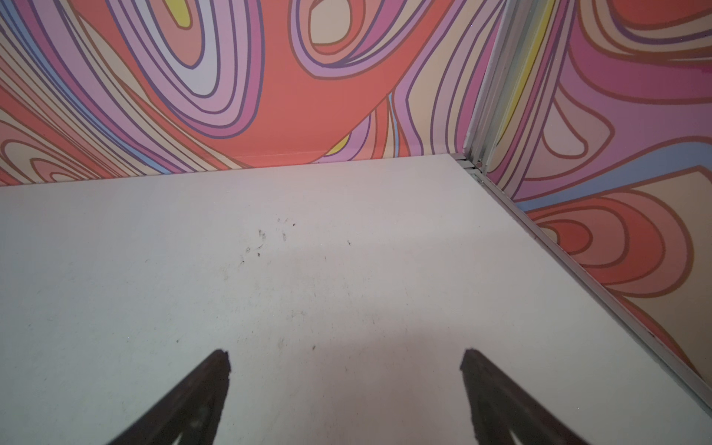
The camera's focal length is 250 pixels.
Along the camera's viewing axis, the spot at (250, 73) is 0.38 metres out.
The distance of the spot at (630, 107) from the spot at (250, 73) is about 0.45 metres.
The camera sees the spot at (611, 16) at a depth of 0.25 metres.
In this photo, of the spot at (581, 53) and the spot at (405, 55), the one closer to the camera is the spot at (581, 53).
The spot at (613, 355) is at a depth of 0.19 metres.
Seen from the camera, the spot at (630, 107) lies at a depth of 0.24 metres.
